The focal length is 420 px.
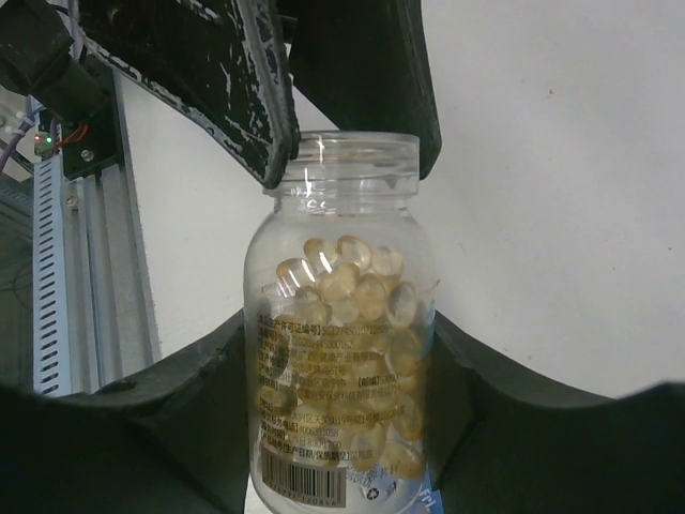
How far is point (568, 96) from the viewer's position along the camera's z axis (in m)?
0.37

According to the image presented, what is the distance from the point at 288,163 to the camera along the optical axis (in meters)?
0.10

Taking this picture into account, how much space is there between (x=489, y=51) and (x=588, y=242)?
221 millimetres

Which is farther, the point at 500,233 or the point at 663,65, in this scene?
the point at 663,65

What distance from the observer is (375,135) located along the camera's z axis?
0.313ft

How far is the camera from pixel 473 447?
79mm

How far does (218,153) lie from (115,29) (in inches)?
13.18

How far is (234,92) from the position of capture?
91 millimetres

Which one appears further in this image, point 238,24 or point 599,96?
point 599,96

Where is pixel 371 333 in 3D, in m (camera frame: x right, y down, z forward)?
(0.006, 0.016, 0.091)

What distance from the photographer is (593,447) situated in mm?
47

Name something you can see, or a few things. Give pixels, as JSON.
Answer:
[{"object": "clear pill bottle", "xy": [340, 364]}]

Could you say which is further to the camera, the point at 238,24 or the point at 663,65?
the point at 663,65

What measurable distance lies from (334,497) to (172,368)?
0.04 meters

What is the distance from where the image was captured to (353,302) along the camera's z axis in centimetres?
9.1

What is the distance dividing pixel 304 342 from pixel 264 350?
0.01 m

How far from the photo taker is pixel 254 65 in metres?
0.08

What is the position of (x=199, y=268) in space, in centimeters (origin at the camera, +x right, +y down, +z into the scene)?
(-13.2, 0.8, 38.0)
